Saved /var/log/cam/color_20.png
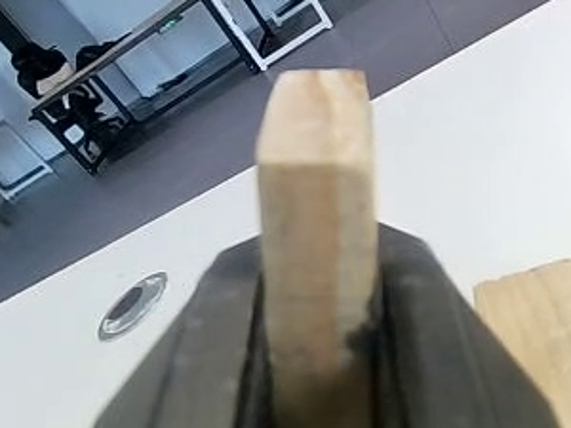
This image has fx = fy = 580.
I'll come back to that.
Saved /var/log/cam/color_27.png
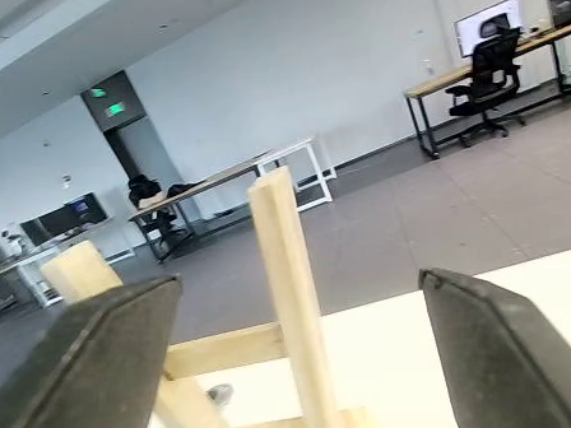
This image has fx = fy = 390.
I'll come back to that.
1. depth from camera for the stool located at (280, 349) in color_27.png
0.242 meters
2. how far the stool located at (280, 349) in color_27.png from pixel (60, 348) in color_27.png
0.193 meters
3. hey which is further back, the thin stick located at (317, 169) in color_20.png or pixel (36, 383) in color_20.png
pixel (36, 383) in color_20.png
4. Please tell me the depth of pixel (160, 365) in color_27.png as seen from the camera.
0.090 meters
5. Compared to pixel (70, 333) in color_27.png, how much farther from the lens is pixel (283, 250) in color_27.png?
0.145 meters
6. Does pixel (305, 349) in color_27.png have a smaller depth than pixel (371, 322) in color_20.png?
no
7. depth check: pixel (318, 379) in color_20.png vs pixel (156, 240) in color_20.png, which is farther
pixel (156, 240) in color_20.png
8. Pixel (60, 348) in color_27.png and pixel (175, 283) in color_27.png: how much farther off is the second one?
0.037 meters
